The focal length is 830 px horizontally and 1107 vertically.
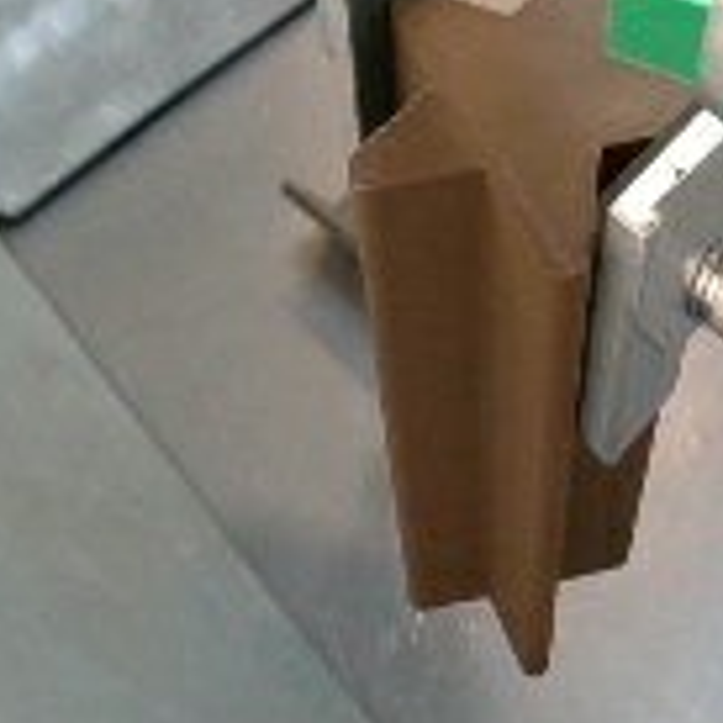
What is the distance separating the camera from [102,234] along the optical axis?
21.92 inches

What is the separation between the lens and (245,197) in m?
0.54

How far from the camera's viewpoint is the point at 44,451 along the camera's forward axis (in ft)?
1.25

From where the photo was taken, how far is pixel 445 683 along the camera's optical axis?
330 mm

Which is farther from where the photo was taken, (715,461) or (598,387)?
(715,461)

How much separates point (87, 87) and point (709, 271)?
56.9cm

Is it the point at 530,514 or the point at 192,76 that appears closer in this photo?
the point at 530,514

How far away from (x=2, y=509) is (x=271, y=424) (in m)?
0.14

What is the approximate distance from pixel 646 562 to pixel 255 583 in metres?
0.17

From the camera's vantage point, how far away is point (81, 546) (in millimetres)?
336

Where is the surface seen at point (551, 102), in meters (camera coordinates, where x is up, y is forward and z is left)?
(0.027, 0.115, -0.027)

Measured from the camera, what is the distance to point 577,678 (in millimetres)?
317

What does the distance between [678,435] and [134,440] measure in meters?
0.26

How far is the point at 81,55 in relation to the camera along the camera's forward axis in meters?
0.60

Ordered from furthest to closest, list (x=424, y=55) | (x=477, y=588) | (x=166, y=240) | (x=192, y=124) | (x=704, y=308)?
(x=192, y=124)
(x=166, y=240)
(x=477, y=588)
(x=424, y=55)
(x=704, y=308)

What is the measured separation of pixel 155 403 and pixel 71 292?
10.8 cm

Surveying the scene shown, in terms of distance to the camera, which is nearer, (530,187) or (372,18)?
(530,187)

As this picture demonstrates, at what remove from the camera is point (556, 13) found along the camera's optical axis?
0.13 m

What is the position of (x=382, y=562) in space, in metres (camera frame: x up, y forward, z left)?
(-0.068, 0.370, -0.010)

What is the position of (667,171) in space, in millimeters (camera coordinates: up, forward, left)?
(17, 96, -36)

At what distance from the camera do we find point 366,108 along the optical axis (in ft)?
0.47

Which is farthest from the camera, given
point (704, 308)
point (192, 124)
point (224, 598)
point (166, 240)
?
point (192, 124)

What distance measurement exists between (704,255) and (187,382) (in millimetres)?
391
